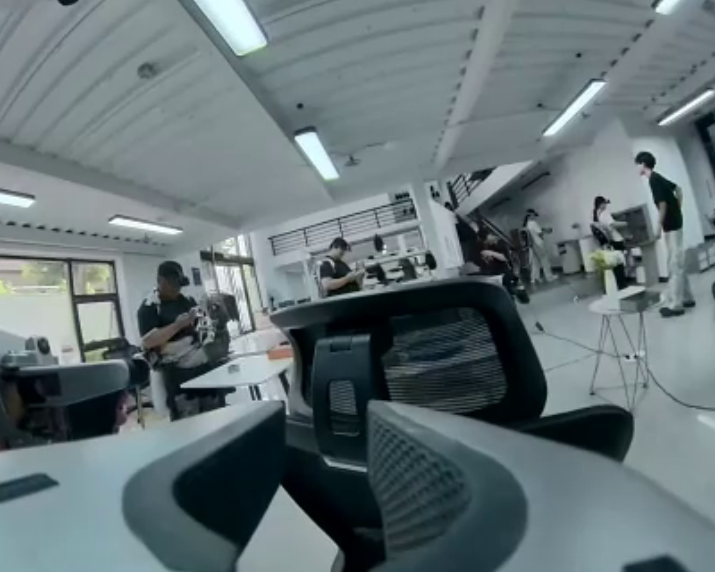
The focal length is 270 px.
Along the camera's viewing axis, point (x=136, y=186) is two hundred fifty-five centimetres out.
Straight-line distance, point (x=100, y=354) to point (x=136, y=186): three hundred fourteen centimetres.
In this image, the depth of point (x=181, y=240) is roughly four hundred forty-two centimetres.
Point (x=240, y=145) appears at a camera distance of two hundred fifty-six centimetres.
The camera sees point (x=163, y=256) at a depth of four hundred seventy-six centimetres.
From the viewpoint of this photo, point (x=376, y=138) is three hundred twenty-one centimetres away.
